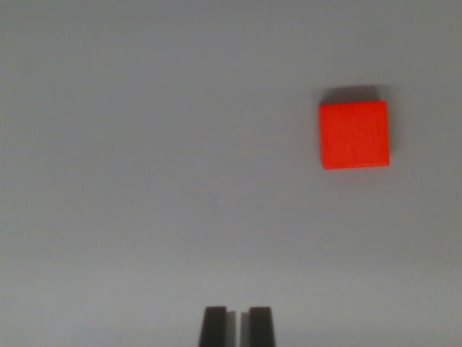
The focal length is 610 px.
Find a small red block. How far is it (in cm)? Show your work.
Position in the image: (354, 133)
Opposite edges: (320, 137), (387, 133)
Apparent size = sqrt((387 - 320)^2 + (137 - 133)^2) = 67 px
Physical size ≈ 4.5 cm
Depth = focal length * physical size / apparent size = 610 * 4.5 / 67 = 41.0 cm
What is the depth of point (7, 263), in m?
0.447
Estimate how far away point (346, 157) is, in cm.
41.2
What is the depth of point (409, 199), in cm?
43.2
